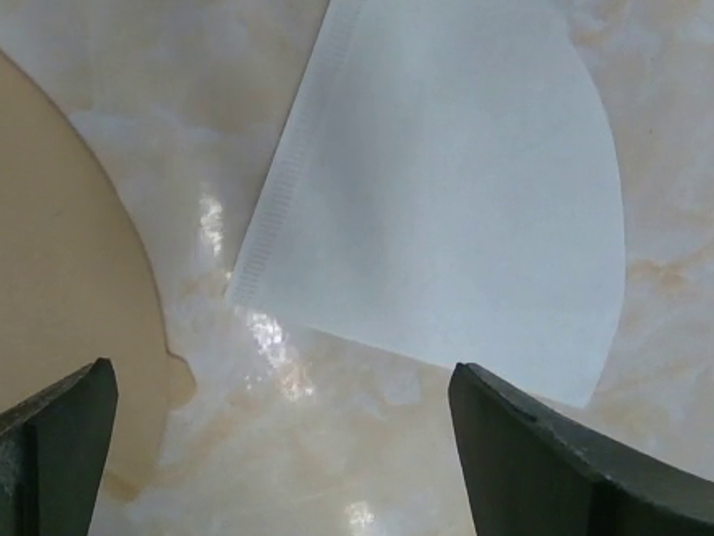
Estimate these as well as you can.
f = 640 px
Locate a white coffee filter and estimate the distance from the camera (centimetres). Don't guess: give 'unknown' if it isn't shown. (446, 203), 18.4 centimeters
